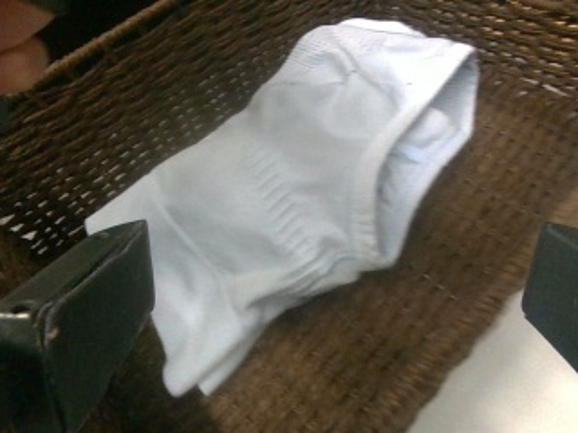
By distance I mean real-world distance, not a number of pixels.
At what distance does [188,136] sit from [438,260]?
214 millimetres

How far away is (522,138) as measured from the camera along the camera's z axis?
282 millimetres

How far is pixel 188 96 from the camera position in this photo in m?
0.302

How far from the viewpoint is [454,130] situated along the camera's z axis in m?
0.260

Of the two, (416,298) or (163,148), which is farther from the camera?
(163,148)

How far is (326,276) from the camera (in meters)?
0.220

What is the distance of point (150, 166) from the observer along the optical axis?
1.039 feet

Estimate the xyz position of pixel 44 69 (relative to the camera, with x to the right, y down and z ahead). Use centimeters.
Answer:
(-8.4, -5.0, 13.5)

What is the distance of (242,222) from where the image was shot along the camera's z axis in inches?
8.91

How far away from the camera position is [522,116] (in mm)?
292

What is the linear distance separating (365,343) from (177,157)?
0.546 ft

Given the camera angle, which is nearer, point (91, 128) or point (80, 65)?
point (80, 65)

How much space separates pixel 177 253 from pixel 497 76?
28.6 centimetres

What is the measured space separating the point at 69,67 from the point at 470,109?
0.274m

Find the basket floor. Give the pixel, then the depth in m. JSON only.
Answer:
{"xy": [494, 235], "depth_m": 0.247}

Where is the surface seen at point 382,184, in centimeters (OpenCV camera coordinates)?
(5.5, -1.9, 23.0)

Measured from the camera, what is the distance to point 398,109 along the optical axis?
0.255m

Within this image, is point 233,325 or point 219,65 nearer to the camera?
point 233,325

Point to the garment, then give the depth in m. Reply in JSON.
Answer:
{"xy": [304, 197], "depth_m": 0.220}
